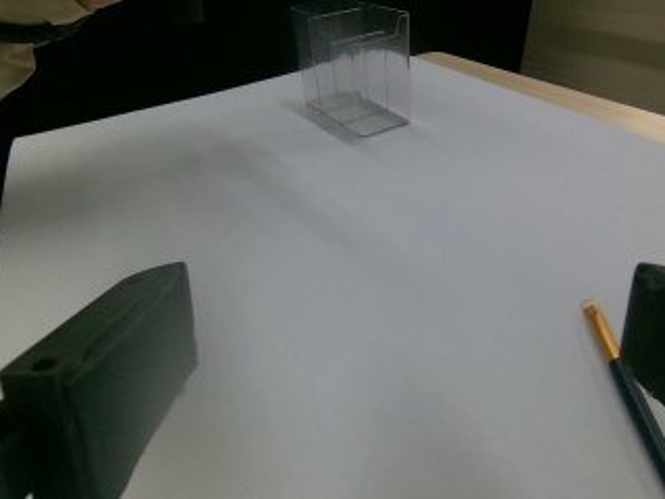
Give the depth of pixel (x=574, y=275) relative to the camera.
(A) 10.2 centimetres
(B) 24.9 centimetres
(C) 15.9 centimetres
B
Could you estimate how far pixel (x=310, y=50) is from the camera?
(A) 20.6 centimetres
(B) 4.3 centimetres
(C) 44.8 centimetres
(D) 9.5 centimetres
C
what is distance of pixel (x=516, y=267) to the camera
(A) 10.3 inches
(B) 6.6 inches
A
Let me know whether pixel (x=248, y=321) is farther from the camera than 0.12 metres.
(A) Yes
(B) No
A
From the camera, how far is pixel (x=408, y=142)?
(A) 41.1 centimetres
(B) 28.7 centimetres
A
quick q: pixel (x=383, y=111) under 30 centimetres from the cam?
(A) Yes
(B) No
B
